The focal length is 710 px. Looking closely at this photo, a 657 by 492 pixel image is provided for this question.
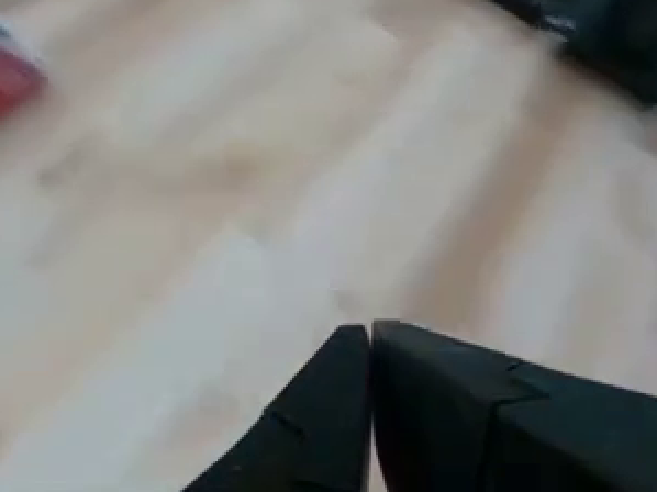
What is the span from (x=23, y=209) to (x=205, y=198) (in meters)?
0.095

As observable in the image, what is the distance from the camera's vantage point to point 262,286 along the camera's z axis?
371 mm

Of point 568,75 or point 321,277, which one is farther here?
point 568,75

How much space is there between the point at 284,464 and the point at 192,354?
11.06 inches

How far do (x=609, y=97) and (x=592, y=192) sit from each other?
125 mm

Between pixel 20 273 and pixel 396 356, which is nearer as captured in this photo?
pixel 396 356

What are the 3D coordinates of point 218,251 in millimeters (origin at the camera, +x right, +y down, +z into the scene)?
(-58, 3, 375)

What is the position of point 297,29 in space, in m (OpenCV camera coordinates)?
(-0.022, -0.156, 0.508)

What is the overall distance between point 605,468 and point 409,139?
17.21 inches

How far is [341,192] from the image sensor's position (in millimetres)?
428

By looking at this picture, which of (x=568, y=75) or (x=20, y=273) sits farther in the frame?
(x=568, y=75)

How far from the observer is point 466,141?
494 millimetres

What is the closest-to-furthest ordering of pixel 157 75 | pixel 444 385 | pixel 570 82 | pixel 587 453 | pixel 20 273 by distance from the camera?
pixel 587 453
pixel 444 385
pixel 20 273
pixel 157 75
pixel 570 82

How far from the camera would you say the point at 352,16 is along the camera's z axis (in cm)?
53.8

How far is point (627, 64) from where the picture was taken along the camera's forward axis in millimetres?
578

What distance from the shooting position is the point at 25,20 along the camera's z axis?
42.7 cm

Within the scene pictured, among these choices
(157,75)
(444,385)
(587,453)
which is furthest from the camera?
(157,75)

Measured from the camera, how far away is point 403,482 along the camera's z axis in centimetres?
7.8

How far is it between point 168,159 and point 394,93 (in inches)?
7.05

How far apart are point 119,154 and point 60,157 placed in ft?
0.104

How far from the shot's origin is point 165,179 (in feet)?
1.284

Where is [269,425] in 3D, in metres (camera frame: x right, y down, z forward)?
(-0.006, 0.018, 0.072)

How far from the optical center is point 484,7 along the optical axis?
23.85 inches
